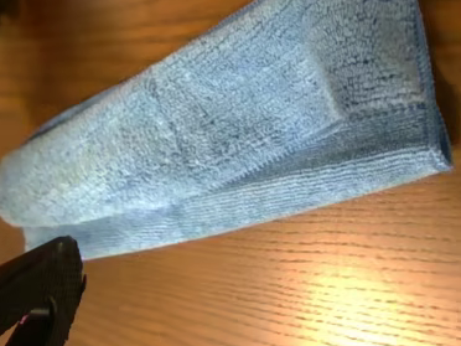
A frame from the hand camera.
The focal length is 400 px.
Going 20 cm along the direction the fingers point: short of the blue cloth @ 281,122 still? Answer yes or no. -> no
